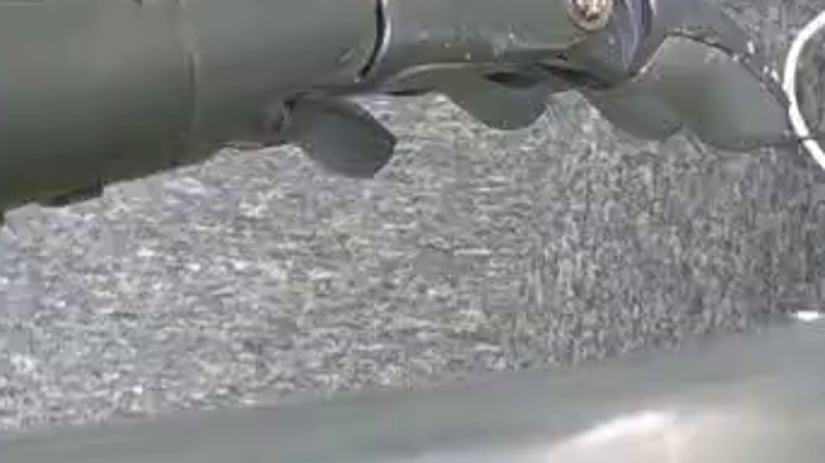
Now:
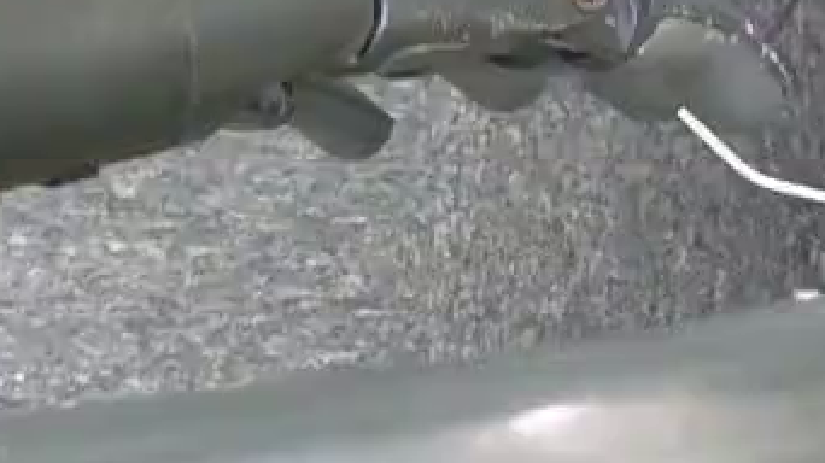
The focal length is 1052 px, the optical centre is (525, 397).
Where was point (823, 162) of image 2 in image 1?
out of view
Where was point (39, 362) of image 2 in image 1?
[157, 378]
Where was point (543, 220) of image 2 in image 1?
[671, 264]
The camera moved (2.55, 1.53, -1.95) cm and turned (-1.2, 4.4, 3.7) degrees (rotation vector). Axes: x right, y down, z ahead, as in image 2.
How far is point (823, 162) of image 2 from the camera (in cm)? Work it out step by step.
Match in image 1: out of view, so can't triangulate
Depth ≈ 76.1 cm
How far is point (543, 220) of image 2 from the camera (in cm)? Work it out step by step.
Match in image 1: (671, 264)
Lens distortion: small
With the camera's turn undone = (671, 264) rotated by (1.2, -4.4, -3.7) degrees = (580, 236)
Disparity in x = 580 - 543 = 37 px
Pixels from centre = 580 - 525 = 55 px
Depth = (focal length × move right - pixels from centre × move ahead) / disparity = (1052 × 2.55 - 55 × (-1.95)) / 37 = (2682.6 - (-107.25)) / 37 = 2789.85 / 37 = 75.4 cm
